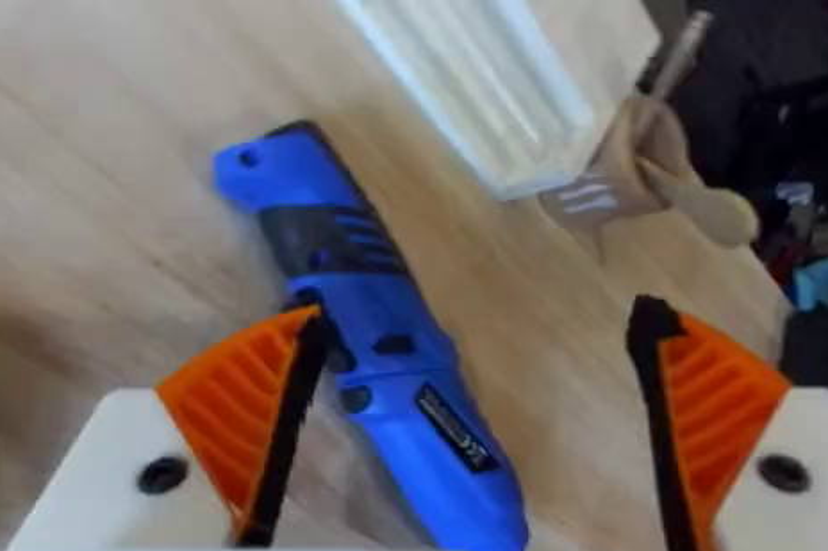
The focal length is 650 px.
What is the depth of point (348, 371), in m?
0.247
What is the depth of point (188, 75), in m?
0.249
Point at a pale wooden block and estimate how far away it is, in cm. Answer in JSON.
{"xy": [493, 72], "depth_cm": 30.8}
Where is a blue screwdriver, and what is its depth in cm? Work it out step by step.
Location: (370, 373)
Opposite edges: (338, 386), (441, 327)
Apparent size = √((441 − 338)² + (386 − 327)²) = 119 px
True size ≈ 4.8 cm
Depth = focal length × true size / apparent size = 650 × 4.8 / 119 = 26.2 cm
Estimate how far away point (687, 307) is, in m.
0.455
